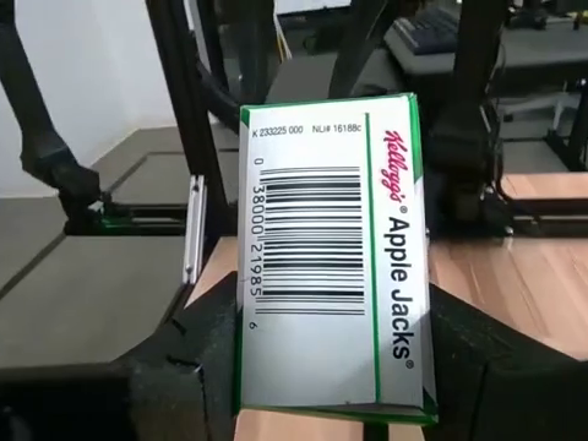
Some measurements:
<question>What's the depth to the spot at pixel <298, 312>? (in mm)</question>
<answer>Around 87 millimetres.</answer>
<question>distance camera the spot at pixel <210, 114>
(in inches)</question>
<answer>That's 21.0 inches.</answer>
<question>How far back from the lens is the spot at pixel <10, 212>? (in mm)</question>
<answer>That's 2638 millimetres.</answer>
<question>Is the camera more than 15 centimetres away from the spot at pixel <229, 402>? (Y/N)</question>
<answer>N</answer>
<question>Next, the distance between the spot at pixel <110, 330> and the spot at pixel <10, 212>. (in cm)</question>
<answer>Roughly 163.7 centimetres in a straight line.</answer>
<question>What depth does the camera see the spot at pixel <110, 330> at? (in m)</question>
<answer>Approximately 1.623 metres.</answer>
